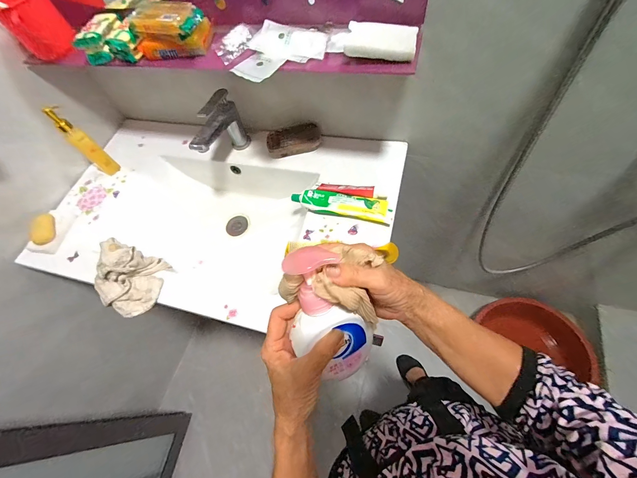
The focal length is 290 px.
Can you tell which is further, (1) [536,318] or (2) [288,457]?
(1) [536,318]

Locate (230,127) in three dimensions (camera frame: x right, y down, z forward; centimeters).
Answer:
(-20.7, -26.3, 67.6)

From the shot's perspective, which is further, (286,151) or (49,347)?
(49,347)

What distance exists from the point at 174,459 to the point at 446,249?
50.75 inches

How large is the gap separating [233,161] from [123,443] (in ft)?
3.505

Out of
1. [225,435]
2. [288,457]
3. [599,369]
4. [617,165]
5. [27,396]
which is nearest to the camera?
[288,457]

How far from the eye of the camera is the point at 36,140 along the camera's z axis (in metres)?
0.671

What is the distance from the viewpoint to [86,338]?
0.962m

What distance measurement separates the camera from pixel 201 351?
50.14 inches

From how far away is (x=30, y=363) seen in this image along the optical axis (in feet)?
2.637

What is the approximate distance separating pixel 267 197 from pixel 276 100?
0.241 metres

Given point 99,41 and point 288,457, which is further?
point 99,41

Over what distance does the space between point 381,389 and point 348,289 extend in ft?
3.434

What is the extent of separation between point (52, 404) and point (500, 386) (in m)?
1.163

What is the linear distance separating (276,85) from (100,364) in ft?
3.546

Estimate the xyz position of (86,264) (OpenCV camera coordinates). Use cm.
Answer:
(-52.0, 5.8, 64.1)

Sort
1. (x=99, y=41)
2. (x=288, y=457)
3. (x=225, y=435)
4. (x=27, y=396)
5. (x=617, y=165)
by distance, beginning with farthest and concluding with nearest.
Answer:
(x=225, y=435)
(x=27, y=396)
(x=617, y=165)
(x=99, y=41)
(x=288, y=457)

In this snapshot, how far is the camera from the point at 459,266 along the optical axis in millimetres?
1048

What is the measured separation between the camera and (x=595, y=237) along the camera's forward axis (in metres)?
0.826

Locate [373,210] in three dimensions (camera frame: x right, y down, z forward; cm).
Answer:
(10.5, -5.3, 54.3)

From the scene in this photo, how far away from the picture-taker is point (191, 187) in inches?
30.85

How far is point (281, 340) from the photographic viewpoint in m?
0.302

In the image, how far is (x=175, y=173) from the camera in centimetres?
76.9
